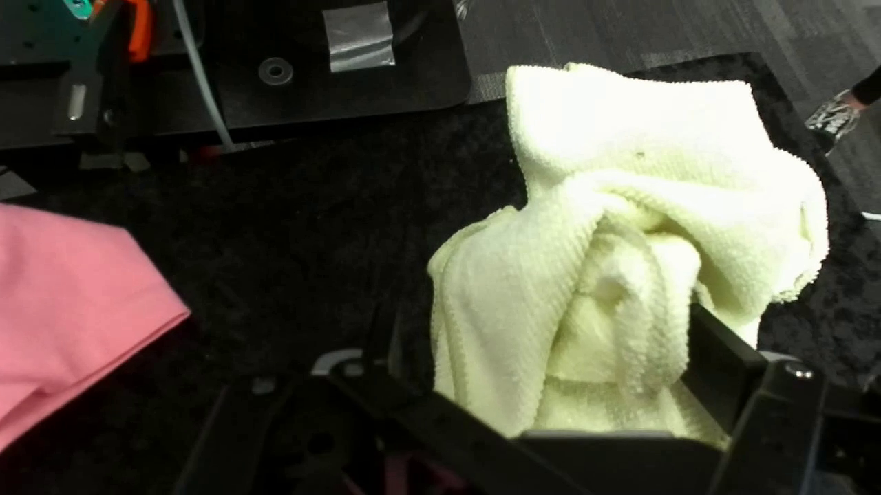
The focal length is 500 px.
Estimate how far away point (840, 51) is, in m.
1.434
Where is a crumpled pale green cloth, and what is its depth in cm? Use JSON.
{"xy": [502, 310], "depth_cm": 15.6}
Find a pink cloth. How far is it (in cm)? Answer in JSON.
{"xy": [76, 296], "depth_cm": 18.2}
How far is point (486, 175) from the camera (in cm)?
23.7
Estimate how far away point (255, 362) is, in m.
0.197
